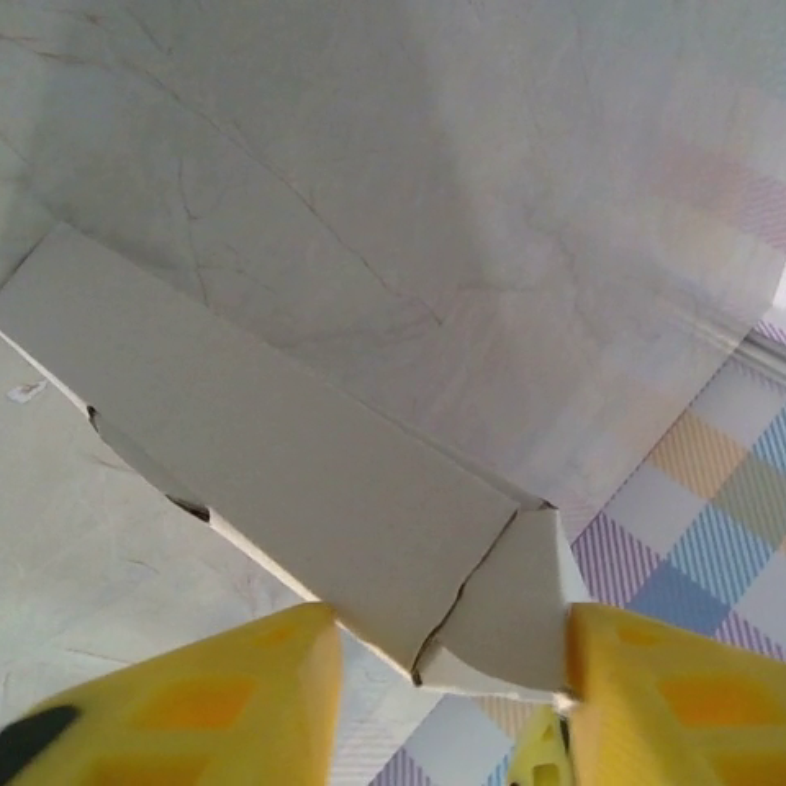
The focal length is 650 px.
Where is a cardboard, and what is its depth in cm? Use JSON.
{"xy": [377, 523], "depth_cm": 9.5}
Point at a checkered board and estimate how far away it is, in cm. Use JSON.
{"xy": [770, 531], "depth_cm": 73.6}
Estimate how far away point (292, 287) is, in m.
0.208
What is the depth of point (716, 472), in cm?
78.1
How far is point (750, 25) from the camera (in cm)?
34.0
